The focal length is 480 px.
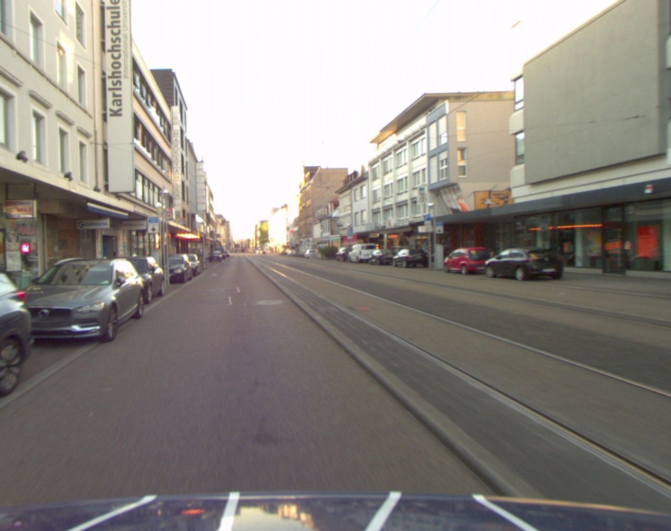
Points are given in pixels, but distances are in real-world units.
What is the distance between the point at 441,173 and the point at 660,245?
1972cm

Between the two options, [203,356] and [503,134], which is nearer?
[203,356]

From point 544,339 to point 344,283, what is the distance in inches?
491

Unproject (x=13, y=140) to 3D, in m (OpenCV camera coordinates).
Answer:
(-9.73, -3.78, 12.57)

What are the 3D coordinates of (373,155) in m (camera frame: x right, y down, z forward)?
(3.79, -13.45, 60.13)

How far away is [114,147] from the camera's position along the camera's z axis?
21.9m

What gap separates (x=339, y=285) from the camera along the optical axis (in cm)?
2007

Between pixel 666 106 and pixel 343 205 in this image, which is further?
pixel 343 205

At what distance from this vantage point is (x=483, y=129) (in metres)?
39.5

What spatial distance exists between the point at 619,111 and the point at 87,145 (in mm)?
23055

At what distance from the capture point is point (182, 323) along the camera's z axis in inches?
418

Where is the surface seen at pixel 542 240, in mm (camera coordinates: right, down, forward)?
(10963, -1411, 29549)

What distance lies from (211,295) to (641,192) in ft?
53.1

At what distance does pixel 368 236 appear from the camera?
62.2 meters

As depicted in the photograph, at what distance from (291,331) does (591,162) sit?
20.4m

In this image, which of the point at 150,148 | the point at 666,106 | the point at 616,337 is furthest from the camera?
the point at 150,148

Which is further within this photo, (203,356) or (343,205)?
(343,205)

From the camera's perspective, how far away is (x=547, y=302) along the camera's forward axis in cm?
1501

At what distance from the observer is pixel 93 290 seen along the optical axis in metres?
8.30

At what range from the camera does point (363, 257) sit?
50039mm

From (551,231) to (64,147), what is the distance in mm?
25588

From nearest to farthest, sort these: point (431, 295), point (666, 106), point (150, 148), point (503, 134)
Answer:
point (431, 295)
point (666, 106)
point (150, 148)
point (503, 134)

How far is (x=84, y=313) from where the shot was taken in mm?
7229
